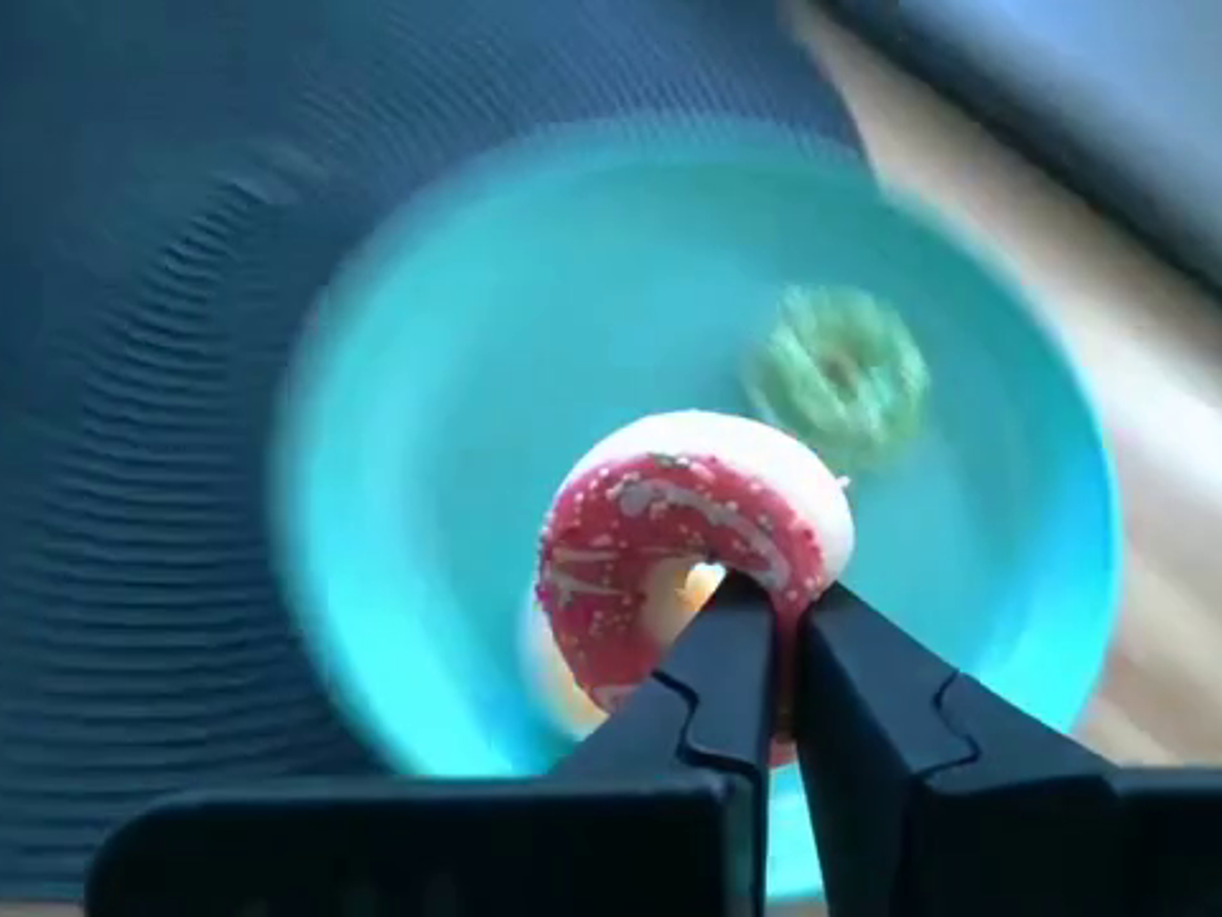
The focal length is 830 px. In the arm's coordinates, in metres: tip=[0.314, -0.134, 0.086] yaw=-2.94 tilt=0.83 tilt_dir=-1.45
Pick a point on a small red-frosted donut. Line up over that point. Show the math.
Small red-frosted donut: pixel (693, 541)
Where the gripper would land: (789, 601)
Error right in the image ≈ -0.013 m
Error up in the image ≈ 0.003 m
Image right, in the arm's axes = (cos(yaw), sin(yaw)) = (cos(-2.94), sin(-2.94)) = (-0.980, -0.200)
Image up, in the arm's axes = (-sin(yaw), cos(yaw)) = (0.200, -0.980)
Move = error right × image right + error up × image up = -0.013 × (-0.980, -0.200) + 0.003 × (0.200, -0.980) = (0.013, 0.000) m
Goal = tip + move = (0.314, -0.134) + (0.013, 0.000) = (0.327, -0.134) m
Distance to move = √(0.013² + 0.000²) = 0.013 m
Already lined up (within 0.02 m)? 0.013 < 0.02, so yes
